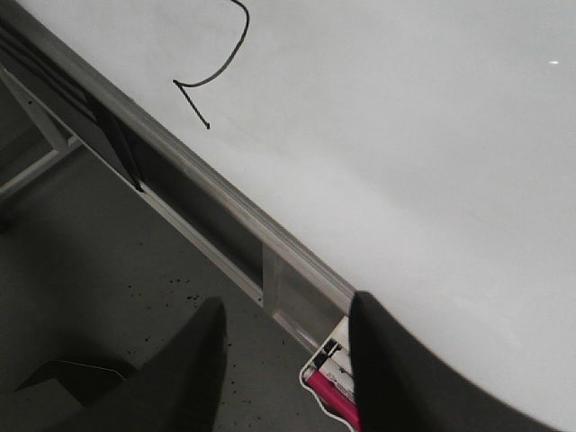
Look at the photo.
Between the surface at (443, 278) and the surface at (108, 199), the one lying at greater depth is the surface at (108, 199).
Of the surface at (469, 302) and the surface at (30, 276), the one with the larger depth is the surface at (30, 276).
Comparing how far the surface at (455, 292) and the surface at (49, 247) are from the camera, the farther is the surface at (49, 247).
